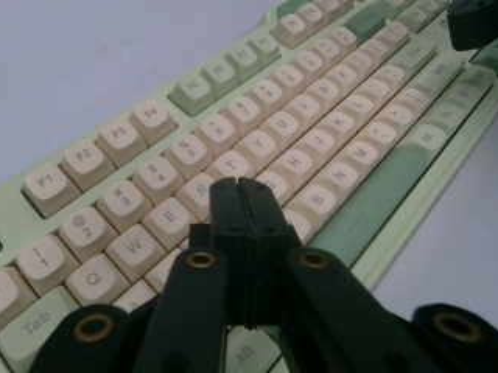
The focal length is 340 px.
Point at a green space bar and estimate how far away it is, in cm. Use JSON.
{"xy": [350, 229], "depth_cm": 14.2}
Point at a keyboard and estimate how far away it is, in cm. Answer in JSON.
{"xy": [340, 109], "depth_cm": 18.3}
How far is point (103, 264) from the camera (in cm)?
12.8
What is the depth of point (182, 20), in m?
0.27
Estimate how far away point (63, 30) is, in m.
0.26
